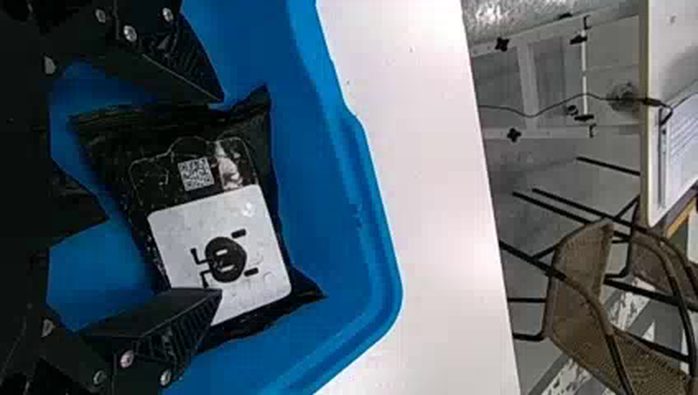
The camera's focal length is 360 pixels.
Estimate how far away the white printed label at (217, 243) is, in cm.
18.9
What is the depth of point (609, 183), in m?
2.36
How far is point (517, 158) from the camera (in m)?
1.73
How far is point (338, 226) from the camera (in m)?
0.20
